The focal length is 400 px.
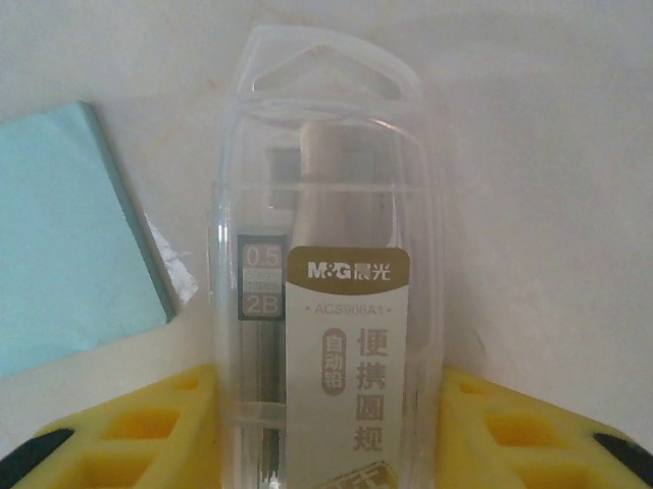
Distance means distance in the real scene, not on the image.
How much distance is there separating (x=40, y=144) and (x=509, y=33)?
102 millimetres

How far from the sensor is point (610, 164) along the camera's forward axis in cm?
8.4

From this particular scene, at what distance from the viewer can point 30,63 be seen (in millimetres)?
84

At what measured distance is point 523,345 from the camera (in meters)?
0.092

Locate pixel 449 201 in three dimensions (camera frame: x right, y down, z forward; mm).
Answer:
(27, -9, 86)

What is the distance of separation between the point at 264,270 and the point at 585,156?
0.071 m

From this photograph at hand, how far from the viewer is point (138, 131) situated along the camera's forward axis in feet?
0.282

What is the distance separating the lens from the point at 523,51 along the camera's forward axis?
0.265 ft

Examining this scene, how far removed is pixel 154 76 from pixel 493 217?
0.257 ft

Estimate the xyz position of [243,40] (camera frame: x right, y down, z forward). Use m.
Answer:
(-0.017, -0.042, 0.082)

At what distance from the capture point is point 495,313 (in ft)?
0.297

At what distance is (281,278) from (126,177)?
0.137 ft

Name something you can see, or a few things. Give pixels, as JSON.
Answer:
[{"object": "clear case", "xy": [327, 204]}]

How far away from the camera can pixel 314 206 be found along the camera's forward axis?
0.082m

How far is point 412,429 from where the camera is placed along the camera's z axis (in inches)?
3.40
